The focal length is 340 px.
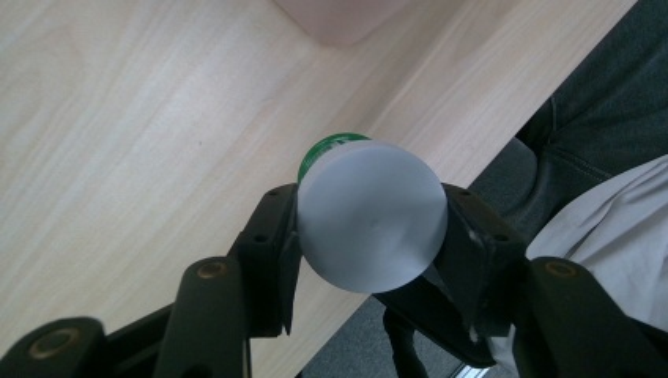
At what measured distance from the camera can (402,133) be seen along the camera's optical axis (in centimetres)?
23.3

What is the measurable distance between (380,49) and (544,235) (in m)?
0.250

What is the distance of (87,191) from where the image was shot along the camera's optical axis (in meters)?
0.209

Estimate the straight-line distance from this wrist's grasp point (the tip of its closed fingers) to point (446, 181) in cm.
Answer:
15.1

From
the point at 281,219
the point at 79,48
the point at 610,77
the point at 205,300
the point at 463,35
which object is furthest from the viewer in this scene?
the point at 610,77

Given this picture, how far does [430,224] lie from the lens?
0.091 metres

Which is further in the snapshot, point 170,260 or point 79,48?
point 170,260

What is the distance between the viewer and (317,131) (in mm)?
223

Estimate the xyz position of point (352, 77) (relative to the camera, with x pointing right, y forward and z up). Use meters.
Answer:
(0.011, 0.218, 0.071)

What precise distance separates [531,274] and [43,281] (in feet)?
0.899

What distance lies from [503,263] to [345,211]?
0.038m

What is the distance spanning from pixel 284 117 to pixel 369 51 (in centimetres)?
6.8

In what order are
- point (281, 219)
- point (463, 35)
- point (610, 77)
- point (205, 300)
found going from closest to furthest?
point (205, 300)
point (281, 219)
point (463, 35)
point (610, 77)

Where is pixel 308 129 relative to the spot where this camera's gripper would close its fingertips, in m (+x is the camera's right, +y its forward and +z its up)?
(-0.027, 0.108, 0.046)

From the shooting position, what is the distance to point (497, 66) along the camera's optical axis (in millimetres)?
232

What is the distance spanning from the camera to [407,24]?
216mm

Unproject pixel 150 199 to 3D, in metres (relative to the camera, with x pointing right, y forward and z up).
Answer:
(-0.116, 0.216, -0.006)

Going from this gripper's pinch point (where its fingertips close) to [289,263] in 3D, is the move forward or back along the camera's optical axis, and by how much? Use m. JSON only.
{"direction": "back", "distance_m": 0.032}

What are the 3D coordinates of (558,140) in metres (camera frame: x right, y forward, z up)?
(0.247, 0.374, 0.053)

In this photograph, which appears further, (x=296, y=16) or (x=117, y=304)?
(x=117, y=304)

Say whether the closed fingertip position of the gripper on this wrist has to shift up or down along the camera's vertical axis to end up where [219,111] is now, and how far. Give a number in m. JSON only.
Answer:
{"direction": "up", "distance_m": 0.056}

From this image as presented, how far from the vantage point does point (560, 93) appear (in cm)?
36.5

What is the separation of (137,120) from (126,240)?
0.078 meters

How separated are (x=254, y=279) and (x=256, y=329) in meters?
0.013

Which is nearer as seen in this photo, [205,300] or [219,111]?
[205,300]

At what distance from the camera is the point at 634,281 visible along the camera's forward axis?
28.4cm

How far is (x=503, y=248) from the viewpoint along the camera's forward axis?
0.071 m
